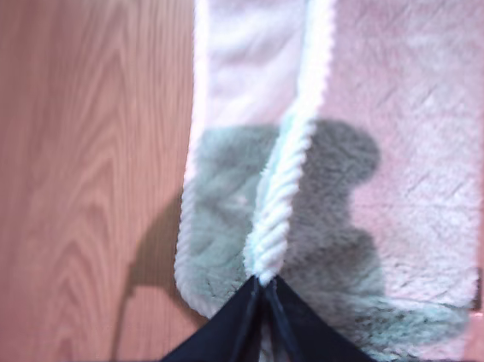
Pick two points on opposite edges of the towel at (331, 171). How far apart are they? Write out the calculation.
Physical size ≈ 15.5 cm
Endpoints: (186, 164), (480, 180)
Size in pixels = √((480 − 186)² + (180 − 164)²) = 294 px
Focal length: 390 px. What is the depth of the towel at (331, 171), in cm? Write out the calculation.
Distance = focal length × physical size / size in pixels = 390 × 15.5 / 294 = 20.6 cm
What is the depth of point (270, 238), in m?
0.13
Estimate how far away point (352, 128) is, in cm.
20.0
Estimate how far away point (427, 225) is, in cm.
19.0
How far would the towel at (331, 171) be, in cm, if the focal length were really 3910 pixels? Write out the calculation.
Distance = focal length × physical size / size in pixels = 3910 × 15.5 / 294 = 206.1 cm
